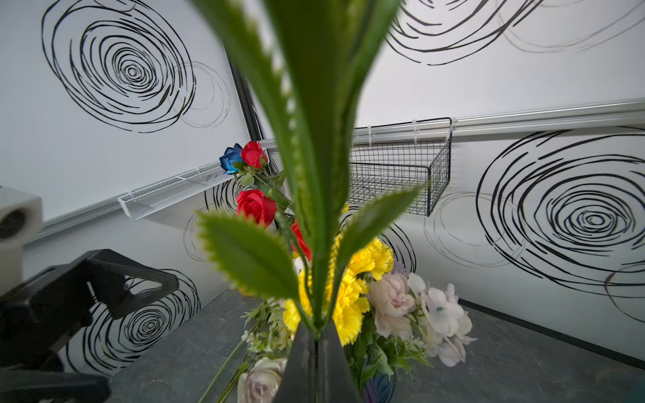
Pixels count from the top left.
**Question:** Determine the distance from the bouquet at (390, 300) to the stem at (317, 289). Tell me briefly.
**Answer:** Close to 177mm.

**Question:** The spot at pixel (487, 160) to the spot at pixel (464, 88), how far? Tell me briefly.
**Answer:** My estimate is 144mm.

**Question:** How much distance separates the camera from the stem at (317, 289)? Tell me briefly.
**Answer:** Maybe 83mm.

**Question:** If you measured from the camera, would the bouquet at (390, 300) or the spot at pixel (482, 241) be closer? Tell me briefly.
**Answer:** I'd say the bouquet at (390, 300).

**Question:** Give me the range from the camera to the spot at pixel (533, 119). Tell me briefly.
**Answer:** Looks like 372mm.

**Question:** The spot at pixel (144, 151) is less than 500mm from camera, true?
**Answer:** no

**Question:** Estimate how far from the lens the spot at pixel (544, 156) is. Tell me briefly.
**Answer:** Approximately 408mm.

